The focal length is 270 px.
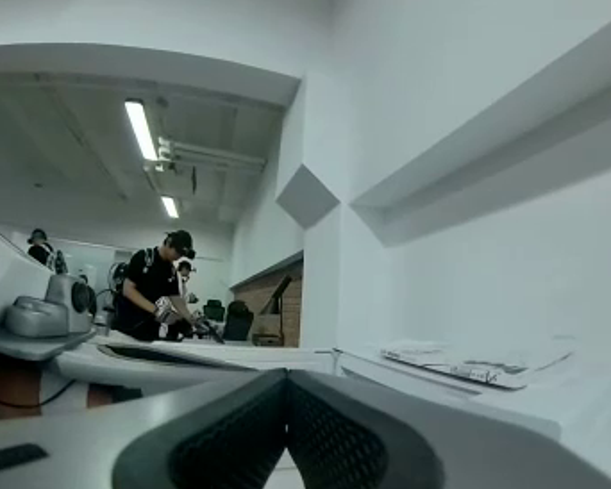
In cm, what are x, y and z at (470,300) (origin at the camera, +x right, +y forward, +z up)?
(42.4, 62.8, -14.4)

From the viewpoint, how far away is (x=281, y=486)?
40.1 cm

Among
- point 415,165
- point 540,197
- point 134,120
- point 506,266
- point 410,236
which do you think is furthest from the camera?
point 134,120

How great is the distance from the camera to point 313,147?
100.7 cm

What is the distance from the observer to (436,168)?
2.310 ft

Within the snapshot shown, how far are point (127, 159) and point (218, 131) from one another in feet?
7.160

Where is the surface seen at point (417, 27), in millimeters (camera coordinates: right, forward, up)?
(342, 656, 654)

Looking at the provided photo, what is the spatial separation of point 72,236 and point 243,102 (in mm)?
4793

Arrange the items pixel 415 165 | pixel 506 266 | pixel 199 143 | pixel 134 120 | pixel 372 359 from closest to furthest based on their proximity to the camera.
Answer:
pixel 372 359
pixel 506 266
pixel 415 165
pixel 134 120
pixel 199 143

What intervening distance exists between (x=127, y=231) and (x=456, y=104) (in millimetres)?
6041

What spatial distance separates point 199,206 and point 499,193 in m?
5.658

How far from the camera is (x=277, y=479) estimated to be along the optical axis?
1.381 ft

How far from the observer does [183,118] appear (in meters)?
3.012

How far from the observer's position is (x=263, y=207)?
2.951 meters

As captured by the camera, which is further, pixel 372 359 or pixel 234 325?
pixel 234 325

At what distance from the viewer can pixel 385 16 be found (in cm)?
82.7

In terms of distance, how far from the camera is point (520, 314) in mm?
494

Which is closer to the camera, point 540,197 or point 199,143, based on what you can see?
point 540,197

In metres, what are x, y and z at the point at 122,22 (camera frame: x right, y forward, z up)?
(-0.864, 0.909, 1.064)

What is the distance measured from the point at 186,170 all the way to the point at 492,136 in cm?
392.6

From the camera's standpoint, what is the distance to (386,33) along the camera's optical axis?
2.675 ft

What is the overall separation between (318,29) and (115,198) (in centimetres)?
559.9

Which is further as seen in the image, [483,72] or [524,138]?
[524,138]
